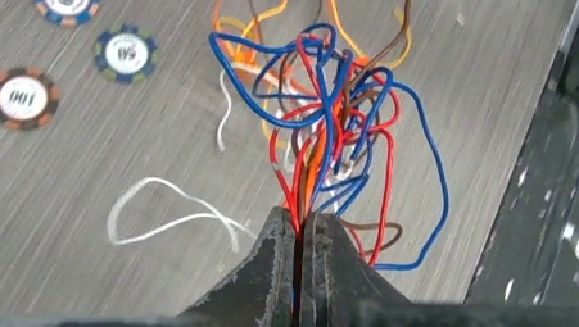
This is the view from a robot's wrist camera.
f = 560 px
Looking through the camera, the point at x=399, y=217 is about 0.412 m away.
Of the point at x=188, y=253 and the point at x=408, y=160, the more remote from the camera is the point at x=408, y=160.
The estimated depth of the point at x=535, y=119 from the camera is 0.466 m.
The distance of the point at x=399, y=217 from the point at x=535, y=119 is about 0.161 m.
The actual distance between the point at x=188, y=253 and the point at x=408, y=160 is close to 0.178 m.
From where the picture was taken, the point at x=416, y=55 is about 0.443 m away.
The distance from the point at x=388, y=227 to the point at x=416, y=55 is 0.142 m.
The picture puts the point at x=388, y=227 at a depth of 0.408 m.
